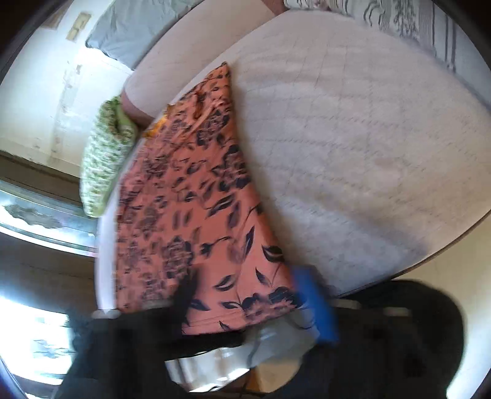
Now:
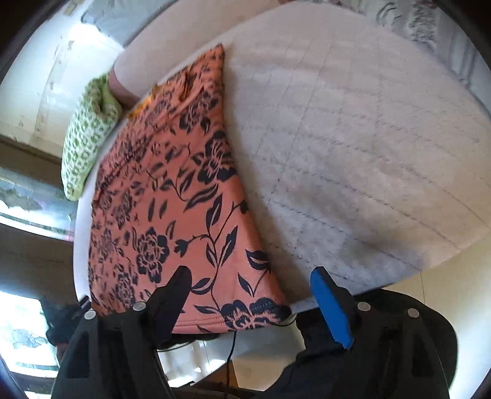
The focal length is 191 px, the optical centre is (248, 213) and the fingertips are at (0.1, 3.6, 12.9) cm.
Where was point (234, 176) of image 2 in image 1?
[249, 184]
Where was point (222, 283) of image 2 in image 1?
[243, 279]
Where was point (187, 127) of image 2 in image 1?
[204, 143]
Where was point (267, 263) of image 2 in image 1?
[281, 256]
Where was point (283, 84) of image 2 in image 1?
[285, 97]
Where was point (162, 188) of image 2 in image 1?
[185, 199]
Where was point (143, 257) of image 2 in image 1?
[170, 263]
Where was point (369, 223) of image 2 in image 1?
[370, 214]
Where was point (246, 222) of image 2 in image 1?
[261, 222]
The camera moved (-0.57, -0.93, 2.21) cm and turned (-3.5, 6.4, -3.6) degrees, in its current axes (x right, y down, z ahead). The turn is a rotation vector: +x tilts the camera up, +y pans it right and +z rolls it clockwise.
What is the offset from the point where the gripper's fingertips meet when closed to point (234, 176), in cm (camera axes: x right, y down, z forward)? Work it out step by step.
Same point in image 1: (249, 184)
Lens distortion: small
Without the rotation = (249, 184) rotated by (3.5, -6.4, 3.6) degrees = (230, 171)
Disparity in y = 171 − 176 = -5 px, too small to triangulate
Estimated depth ≈ 17.6 cm
Right of the camera = (x − centre x) × depth ÷ focal length = (234 − 248) × 17.6 ÷ 191 = -1.3 cm
Down from the camera = (y − centre y) × depth ÷ focal length = (176 − 213) × 17.6 ÷ 191 = -3.4 cm
From the fingertips = (right, down, depth) − fingertips = (-1.3, -3.4, 17.6) − (0.1, 3.6, 12.9) = (-1.4, -7.0, 4.7) cm
If I closed now, would that point be between the fingertips? no
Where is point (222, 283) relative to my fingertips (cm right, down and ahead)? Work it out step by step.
Same point in image 1: (243, 279)
Lens distortion: too large to triangulate
Estimated depth ≈ 15.0 cm
Right of the camera ≈ -2.1 cm
Down from the camera ≈ 5.8 cm
From the fingertips = (right, down, depth) − fingertips = (-2.1, 5.8, 15.0) − (0.1, 3.6, 12.9) = (-2.2, 2.2, 2.1) cm
If I closed now, would that point be between the fingertips? no
